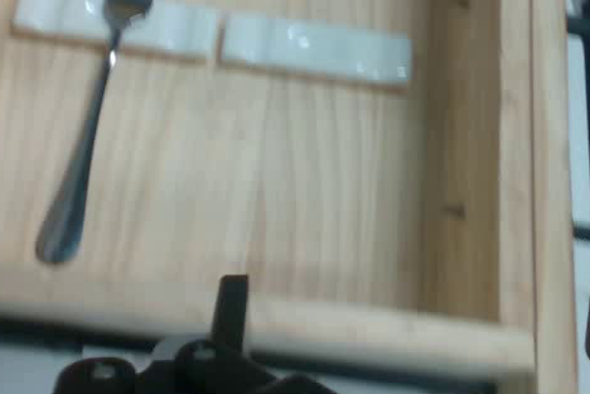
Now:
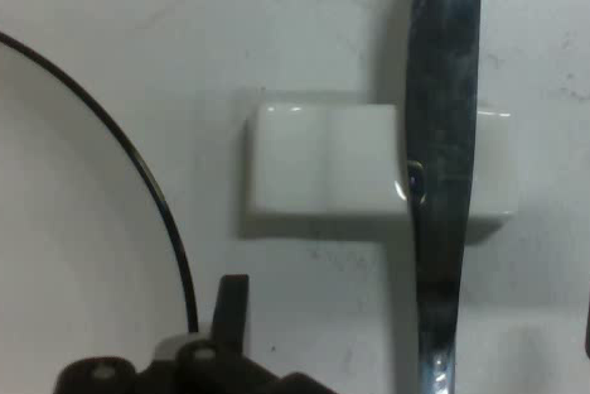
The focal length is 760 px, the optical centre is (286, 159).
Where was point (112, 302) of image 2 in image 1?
out of view
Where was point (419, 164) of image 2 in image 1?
out of view
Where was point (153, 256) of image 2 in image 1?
out of view
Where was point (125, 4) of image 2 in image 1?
out of view
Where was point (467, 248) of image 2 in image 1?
out of view
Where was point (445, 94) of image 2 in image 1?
out of view
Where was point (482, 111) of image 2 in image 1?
out of view
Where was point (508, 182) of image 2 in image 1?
out of view
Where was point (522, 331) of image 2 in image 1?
out of view
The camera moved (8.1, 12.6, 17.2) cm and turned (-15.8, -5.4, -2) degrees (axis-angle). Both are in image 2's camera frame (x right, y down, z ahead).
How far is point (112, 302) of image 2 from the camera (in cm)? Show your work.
In image 1: out of view, so can't triangulate
Depth ≈ 20.8 cm
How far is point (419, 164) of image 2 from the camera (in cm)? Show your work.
In image 1: out of view, so can't triangulate
Depth ≈ 19.8 cm
